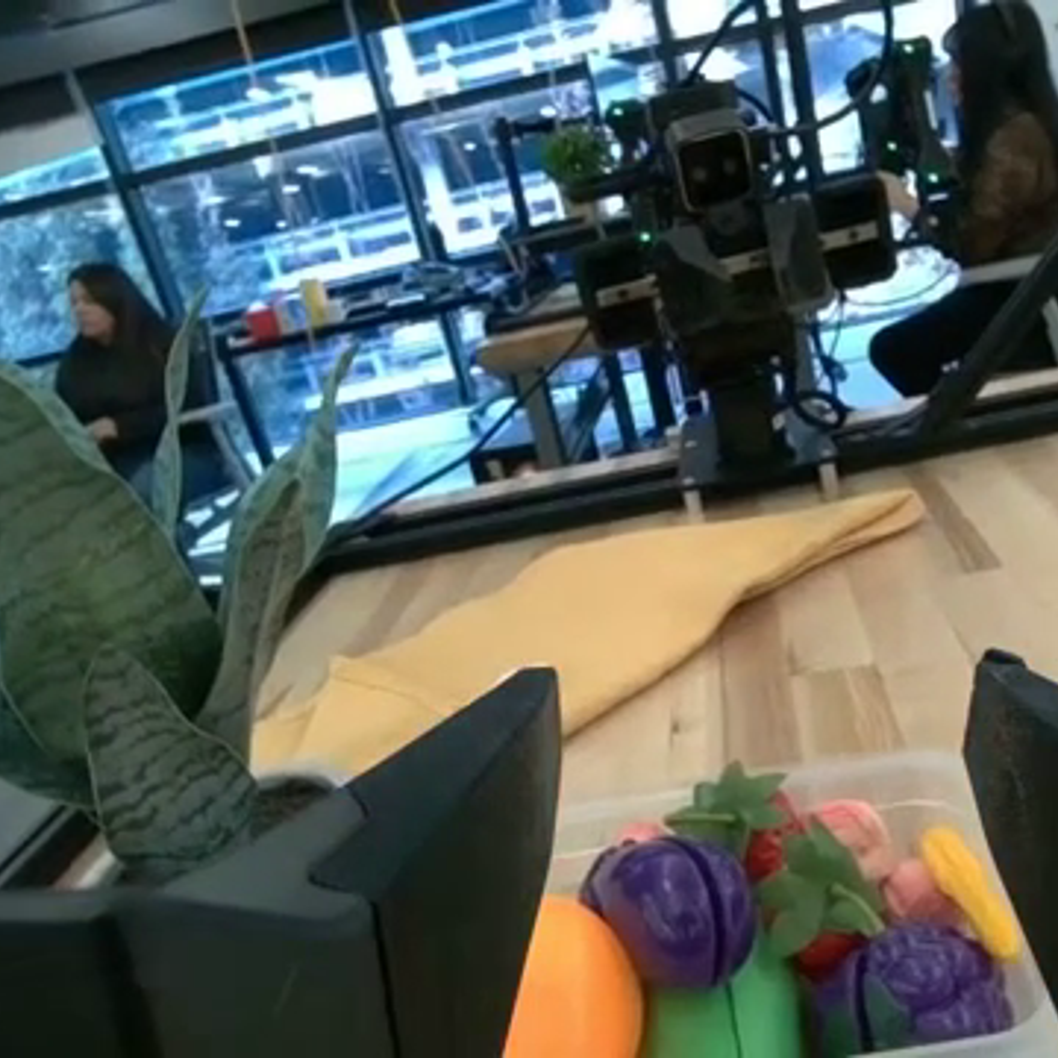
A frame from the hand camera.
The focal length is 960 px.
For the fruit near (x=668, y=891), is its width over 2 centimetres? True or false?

True

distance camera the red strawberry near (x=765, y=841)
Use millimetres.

Approximately 283 millimetres

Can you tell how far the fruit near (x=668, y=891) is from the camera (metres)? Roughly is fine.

Approximately 0.24 metres

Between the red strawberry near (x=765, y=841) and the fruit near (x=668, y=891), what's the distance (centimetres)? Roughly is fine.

Approximately 5 centimetres

